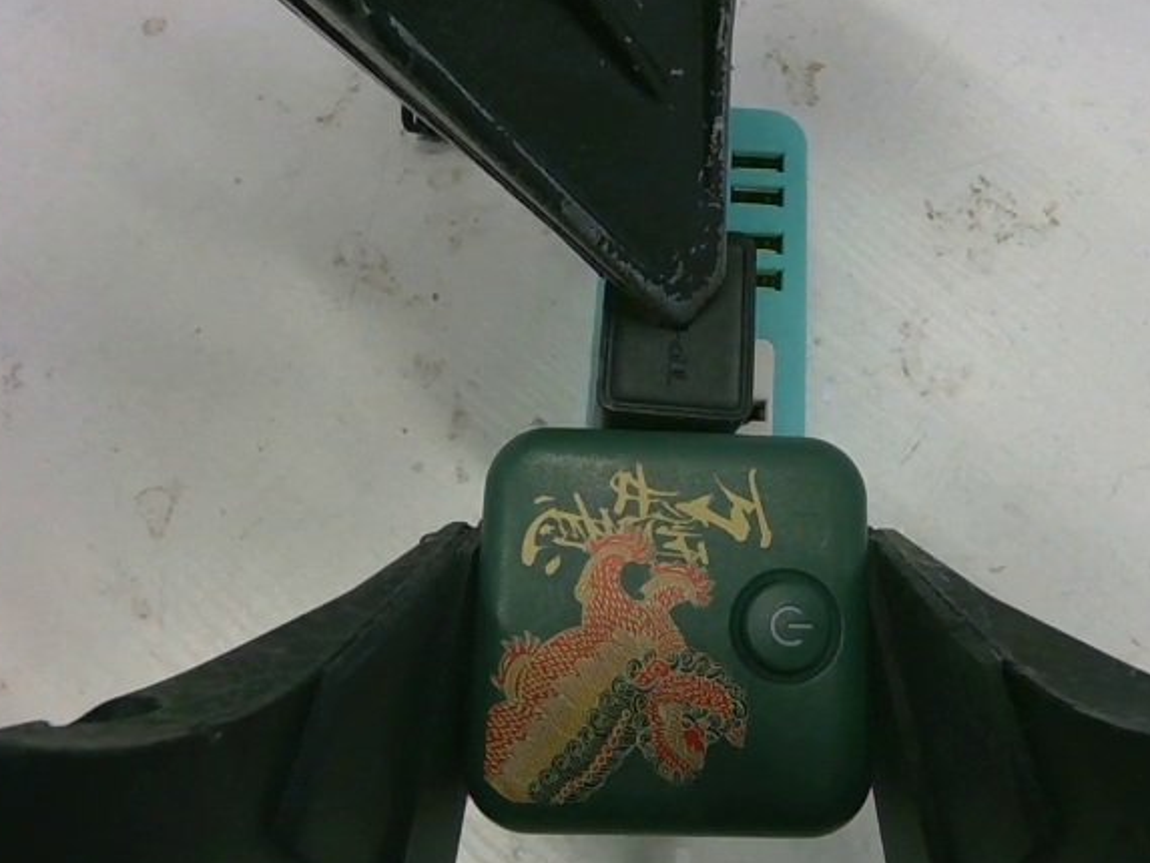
A caption banner slides in from one edge of the photo. From which edge, bottom or top, must it come to cover the teal power strip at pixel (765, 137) before the dark green cube at pixel (671, 639)?
top
To get the teal power strip more centred, should the arm rotate the camera a bit right?
yes
With col = int(2 * x / width), which index would the teal power strip get, column 1 or column 0?
column 1
